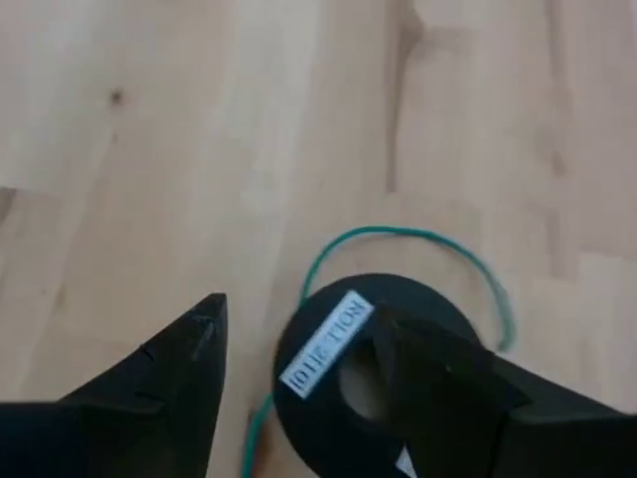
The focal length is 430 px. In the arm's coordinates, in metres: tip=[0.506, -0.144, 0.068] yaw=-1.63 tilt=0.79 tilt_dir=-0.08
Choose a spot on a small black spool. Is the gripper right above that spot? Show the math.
Small black spool: pixel (348, 446)
Spot straight below the gripper: (294, 341)
Error right in the image ≈ 0.016 m
Error up in the image ≈ -0.030 m
Image right, in the arm's axes = (cos(yaw), sin(yaw)) = (cos(-1.63), sin(-1.63)) = (-0.059, -0.998)
Image up, in the arm's axes = (-sin(yaw), cos(yaw)) = (0.998, -0.059)
Move = error right × image right + error up × image up = 0.016 × (-0.059, -0.998) + (-0.030) × (0.998, -0.059) = (-0.031, -0.014) m
Target = tip + move = (0.506, -0.144) + (-0.031, -0.014) = (0.475, -0.158) m
Length of the move = √((-0.031)² + (-0.014)²) = 0.034 m
Lined up (within 0.02 m)? 0.034 ≥ 0.02, so no
